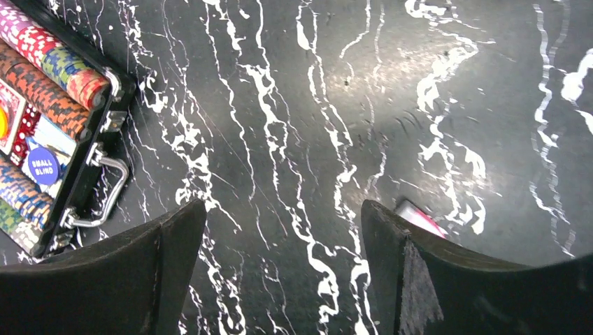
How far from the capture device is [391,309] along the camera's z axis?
103mm

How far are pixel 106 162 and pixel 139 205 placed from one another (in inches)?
2.61

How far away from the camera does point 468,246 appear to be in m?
0.283

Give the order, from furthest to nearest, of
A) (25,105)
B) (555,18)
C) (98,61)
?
(25,105) > (98,61) > (555,18)

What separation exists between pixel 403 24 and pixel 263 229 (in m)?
0.245

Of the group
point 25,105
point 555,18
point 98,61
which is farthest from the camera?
point 25,105

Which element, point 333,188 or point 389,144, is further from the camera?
point 333,188

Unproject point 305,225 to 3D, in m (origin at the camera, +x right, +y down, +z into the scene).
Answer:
(0.009, 0.058, 0.325)

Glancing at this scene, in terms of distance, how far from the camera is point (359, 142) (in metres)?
0.291

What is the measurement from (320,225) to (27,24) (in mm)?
382

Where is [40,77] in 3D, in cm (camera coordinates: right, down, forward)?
(-29.0, -10.6, 33.9)

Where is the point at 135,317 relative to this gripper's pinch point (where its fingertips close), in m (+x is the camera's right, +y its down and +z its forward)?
(-0.038, 0.024, -0.064)

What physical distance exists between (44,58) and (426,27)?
38.1 centimetres

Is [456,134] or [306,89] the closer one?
[456,134]

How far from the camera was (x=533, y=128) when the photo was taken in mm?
249

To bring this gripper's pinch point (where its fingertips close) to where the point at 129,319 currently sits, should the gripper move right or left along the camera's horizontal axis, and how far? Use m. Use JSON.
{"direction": "left", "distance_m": 0.038}

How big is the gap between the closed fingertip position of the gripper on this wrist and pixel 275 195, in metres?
0.179

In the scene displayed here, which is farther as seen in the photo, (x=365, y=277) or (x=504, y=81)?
(x=365, y=277)

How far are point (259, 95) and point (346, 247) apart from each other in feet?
0.596

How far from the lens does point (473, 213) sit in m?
0.276

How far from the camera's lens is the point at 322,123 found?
297 millimetres

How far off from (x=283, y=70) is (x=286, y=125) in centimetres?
5.3

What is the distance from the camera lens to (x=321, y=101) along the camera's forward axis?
0.962 feet

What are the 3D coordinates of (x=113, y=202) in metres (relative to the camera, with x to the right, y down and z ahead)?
(-0.236, 0.041, 0.386)

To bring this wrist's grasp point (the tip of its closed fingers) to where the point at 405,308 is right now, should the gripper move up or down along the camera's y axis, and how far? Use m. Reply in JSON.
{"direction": "down", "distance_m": 0.023}

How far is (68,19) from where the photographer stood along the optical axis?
0.354 m

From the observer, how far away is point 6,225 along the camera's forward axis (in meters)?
0.391
